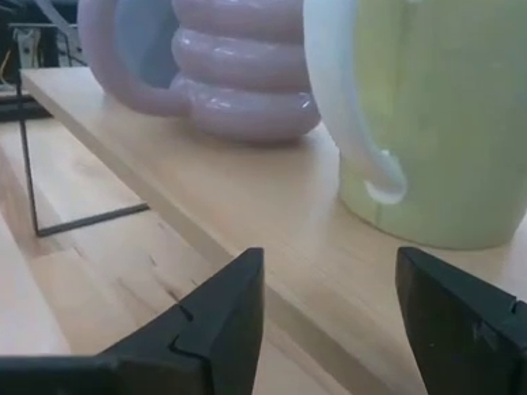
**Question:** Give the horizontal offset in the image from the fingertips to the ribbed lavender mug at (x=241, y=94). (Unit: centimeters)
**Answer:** Best guess: 3.5 centimeters to the left.

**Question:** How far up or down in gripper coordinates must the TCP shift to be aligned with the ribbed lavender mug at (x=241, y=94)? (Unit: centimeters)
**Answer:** Shift 2.1 centimeters up.

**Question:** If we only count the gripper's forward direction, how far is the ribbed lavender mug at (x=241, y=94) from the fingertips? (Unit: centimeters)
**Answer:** Estimated 12.9 centimeters.

